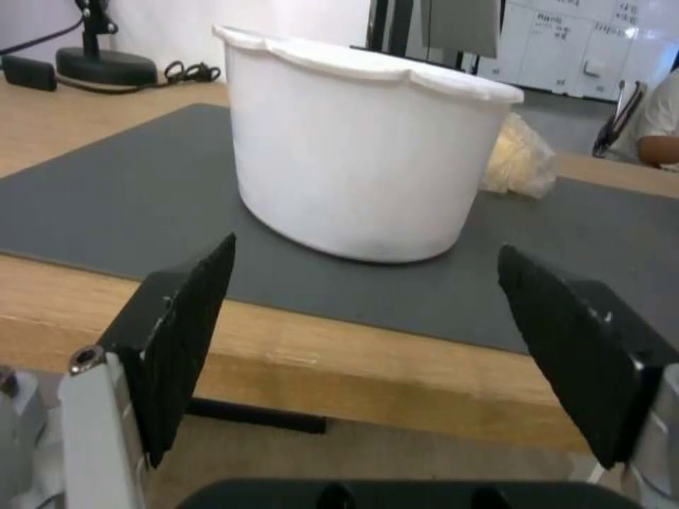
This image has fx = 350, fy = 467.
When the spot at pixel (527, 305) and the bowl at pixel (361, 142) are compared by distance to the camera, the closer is the spot at pixel (527, 305).
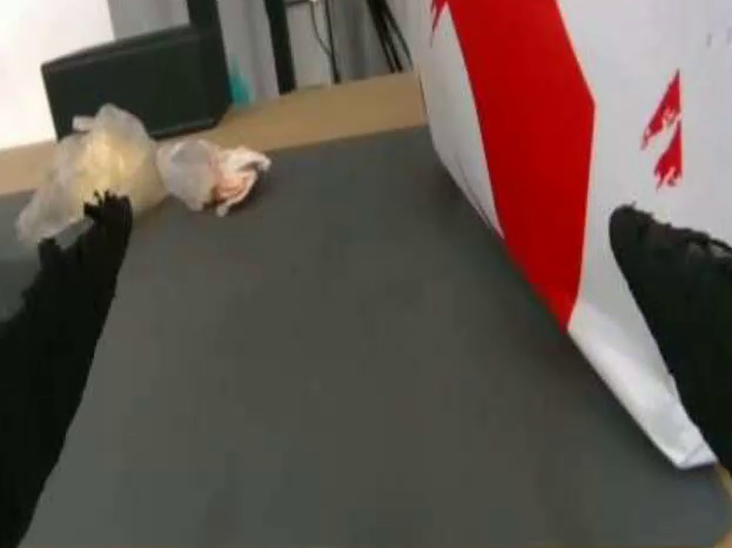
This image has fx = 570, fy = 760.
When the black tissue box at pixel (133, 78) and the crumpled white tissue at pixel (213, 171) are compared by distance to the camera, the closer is the crumpled white tissue.
